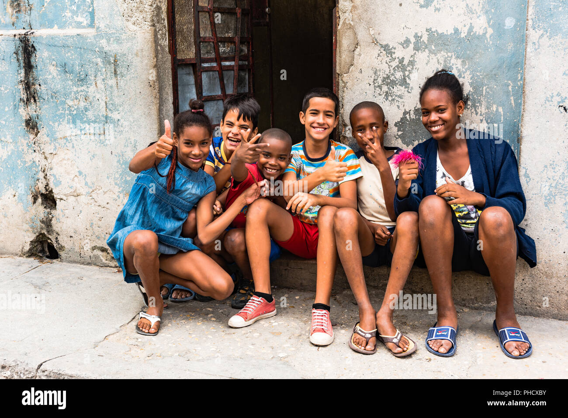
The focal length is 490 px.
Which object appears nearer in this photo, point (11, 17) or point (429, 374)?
point (429, 374)

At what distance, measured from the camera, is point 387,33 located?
2877mm

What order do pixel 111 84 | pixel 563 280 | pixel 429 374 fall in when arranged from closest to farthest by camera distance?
pixel 429 374 < pixel 563 280 < pixel 111 84

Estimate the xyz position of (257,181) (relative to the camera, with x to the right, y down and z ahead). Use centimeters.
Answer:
(-15, -15, 277)

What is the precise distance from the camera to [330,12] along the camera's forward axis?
7.05 m

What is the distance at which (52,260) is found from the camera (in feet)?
12.2

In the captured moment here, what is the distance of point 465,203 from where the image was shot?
7.61 feet

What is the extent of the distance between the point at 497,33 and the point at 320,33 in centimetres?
478

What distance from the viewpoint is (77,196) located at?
359 cm

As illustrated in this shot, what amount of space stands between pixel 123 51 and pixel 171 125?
584 millimetres

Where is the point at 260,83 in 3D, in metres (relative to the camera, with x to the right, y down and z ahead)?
(-0.32, -1.71, 6.69)

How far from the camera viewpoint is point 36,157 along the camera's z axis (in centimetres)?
364

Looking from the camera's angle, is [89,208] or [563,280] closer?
[563,280]

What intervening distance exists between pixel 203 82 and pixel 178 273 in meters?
1.44

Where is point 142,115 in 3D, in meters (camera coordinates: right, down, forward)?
(-0.97, -0.64, 3.36)

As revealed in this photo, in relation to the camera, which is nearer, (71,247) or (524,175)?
(524,175)

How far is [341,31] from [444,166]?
3.47 feet

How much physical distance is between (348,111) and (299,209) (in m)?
0.87

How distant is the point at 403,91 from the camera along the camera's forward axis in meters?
2.90

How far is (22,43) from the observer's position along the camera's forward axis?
3523 millimetres

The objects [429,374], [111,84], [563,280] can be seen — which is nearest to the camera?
[429,374]

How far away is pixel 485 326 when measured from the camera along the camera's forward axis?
2.56 meters

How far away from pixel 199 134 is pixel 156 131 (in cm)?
86
